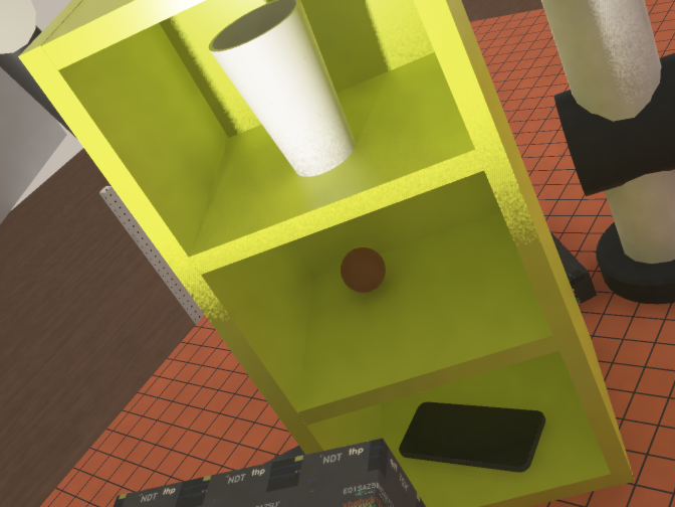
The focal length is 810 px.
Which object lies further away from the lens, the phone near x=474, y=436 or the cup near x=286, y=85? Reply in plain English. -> Farther: the phone
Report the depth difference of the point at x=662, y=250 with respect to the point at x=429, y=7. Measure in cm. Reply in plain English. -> The gap is 37.0 cm.
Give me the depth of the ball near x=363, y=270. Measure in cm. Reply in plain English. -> About 74.4 cm from the camera.
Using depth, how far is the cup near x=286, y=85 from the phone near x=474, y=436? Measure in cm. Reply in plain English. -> Roughly 42.0 cm in a straight line.
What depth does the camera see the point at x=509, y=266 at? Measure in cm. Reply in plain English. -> Depth: 70.8 cm.
